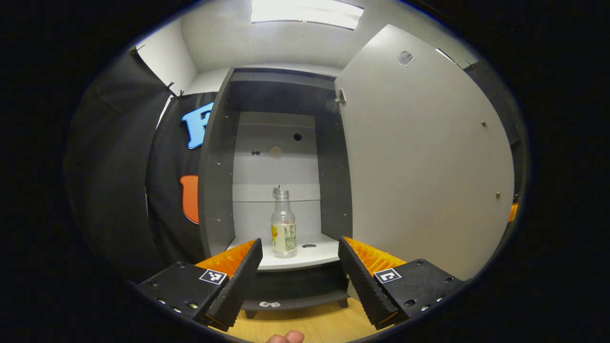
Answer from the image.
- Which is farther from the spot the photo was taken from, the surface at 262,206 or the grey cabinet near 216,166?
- the surface at 262,206
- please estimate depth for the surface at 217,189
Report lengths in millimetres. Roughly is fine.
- around 340 mm
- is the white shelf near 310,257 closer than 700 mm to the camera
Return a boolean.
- true
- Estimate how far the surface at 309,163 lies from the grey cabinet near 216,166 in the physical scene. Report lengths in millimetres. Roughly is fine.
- around 372 mm
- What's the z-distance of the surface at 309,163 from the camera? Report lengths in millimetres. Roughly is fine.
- around 618 mm
